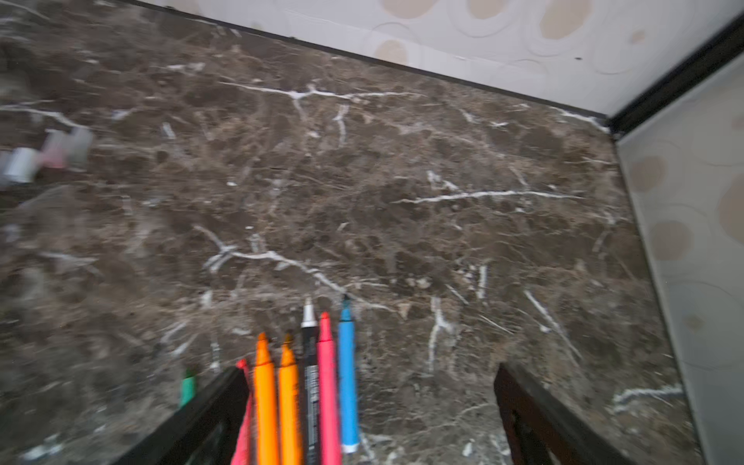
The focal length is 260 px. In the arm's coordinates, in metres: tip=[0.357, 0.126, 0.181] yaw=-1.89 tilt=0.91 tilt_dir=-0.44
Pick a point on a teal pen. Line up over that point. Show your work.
Teal pen: pixel (347, 370)
Going straight down, the gripper lands at: (345, 368)
Gap right in the picture ≈ 0.002 m
Gap up in the picture ≈ -0.002 m
Picture right, in the arm's axes = (cos(yaw), sin(yaw)) = (cos(-1.89), sin(-1.89)) = (-0.314, -0.949)
Picture up, in the arm's axes = (-sin(yaw), cos(yaw)) = (0.949, -0.314)
Move = gap right × picture right + gap up × picture up = 0.002 × (-0.314, -0.949) + (-0.002) × (0.949, -0.314) = (-0.003, -0.001) m
Target = tip + move = (0.357, 0.126) + (-0.003, -0.001) = (0.354, 0.125) m
Length of the move = √((-0.003)² + (-0.001)²) = 0.003 m
Lined up before moving (within 0.02 m)? 0.003 < 0.02, so yes
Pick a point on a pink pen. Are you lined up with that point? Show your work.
Pink pen: pixel (326, 347)
Going straight down, the gripper lands at: (345, 368)
Gap right in the picture ≈ -0.018 m
Gap up in the picture ≈ 0.016 m
Picture right, in the arm's axes = (cos(yaw), sin(yaw)) = (cos(-1.89), sin(-1.89)) = (-0.314, -0.949)
Picture up, in the arm's axes = (-sin(yaw), cos(yaw)) = (0.949, -0.314)
Move = gap right × picture right + gap up × picture up = -0.018 × (-0.314, -0.949) + 0.016 × (0.949, -0.314) = (0.021, 0.012) m
Target = tip + move = (0.357, 0.126) + (0.021, 0.012) = (0.378, 0.138) m
Length of the move = √(0.021² + 0.012²) = 0.024 m
Lined up (within 0.02 m)? 0.024 ≥ 0.02, so no
